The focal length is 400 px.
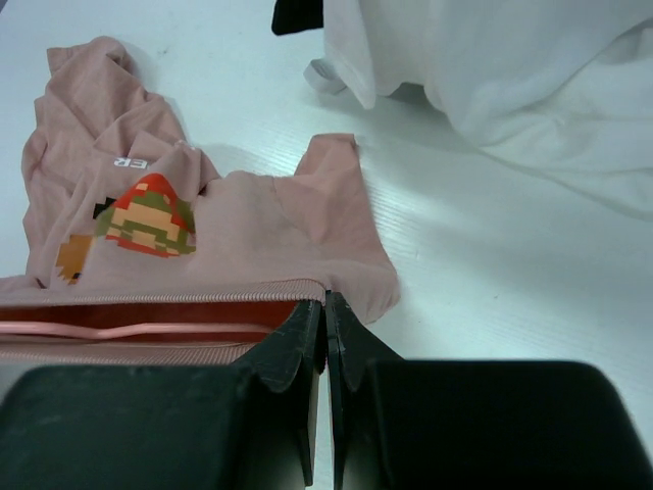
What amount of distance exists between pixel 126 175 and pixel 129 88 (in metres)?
0.12

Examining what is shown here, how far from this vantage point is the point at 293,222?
1.145 ft

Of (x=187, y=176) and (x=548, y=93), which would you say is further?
(x=187, y=176)

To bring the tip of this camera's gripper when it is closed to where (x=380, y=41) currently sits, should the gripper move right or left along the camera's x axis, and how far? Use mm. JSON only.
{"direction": "right", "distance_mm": 35}

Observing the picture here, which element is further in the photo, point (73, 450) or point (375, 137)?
point (375, 137)

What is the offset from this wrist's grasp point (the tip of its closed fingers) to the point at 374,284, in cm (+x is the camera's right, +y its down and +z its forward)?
(3.8, 0.9, 14.9)

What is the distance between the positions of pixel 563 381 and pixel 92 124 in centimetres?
50.3

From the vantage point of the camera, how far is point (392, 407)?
0.03 meters

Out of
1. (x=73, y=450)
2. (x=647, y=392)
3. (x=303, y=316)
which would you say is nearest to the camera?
(x=73, y=450)

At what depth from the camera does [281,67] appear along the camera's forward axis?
1.379 ft

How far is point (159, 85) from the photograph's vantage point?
0.45 m

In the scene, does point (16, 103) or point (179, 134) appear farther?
point (16, 103)

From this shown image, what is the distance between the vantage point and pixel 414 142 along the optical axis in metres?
0.37

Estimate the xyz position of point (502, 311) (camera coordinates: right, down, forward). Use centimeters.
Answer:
(14.2, 5.4, 31.7)

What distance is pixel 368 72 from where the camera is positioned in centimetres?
26.7

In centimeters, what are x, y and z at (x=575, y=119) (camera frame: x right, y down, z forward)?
(19.7, -9.6, 31.0)

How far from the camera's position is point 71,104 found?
0.44m

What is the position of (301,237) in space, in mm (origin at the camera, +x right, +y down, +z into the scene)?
(-18, -5, 341)

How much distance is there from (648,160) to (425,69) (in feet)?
0.55

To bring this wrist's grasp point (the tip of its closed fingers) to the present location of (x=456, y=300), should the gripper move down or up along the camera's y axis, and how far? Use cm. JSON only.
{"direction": "down", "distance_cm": 2.6}

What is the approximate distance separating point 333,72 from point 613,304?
1.001 feet

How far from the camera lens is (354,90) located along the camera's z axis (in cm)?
29.9

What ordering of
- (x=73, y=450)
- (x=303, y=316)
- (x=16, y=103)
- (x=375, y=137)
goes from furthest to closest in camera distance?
(x=16, y=103) → (x=375, y=137) → (x=303, y=316) → (x=73, y=450)

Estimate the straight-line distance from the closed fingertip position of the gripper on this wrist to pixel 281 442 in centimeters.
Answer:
9.5

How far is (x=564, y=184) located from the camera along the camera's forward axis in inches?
12.84

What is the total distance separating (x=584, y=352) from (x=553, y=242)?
0.283 ft

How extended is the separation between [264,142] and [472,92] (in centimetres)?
20.1
